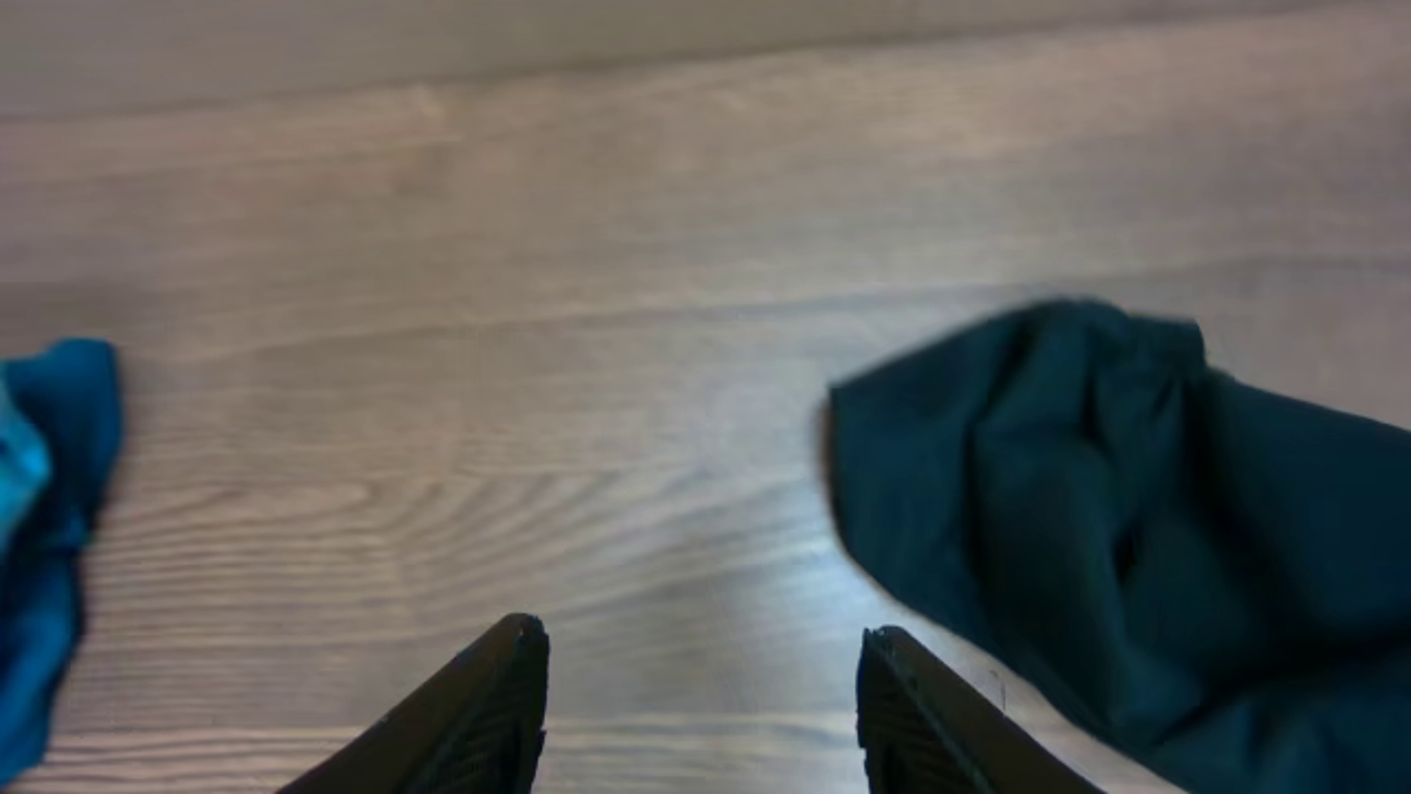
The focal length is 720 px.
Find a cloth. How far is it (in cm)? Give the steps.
Pixel: (1134, 517)
Edge pixels: (1119, 312), (1119, 748)
Apparent size = 748 − 312 = 436 px
True size ≈ 21.1 cm
Distance = focal length × true size / apparent size = 720 × 21.1 / 436 = 34.8 cm
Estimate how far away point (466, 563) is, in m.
0.372
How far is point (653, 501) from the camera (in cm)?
37.3
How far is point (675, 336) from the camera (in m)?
0.395
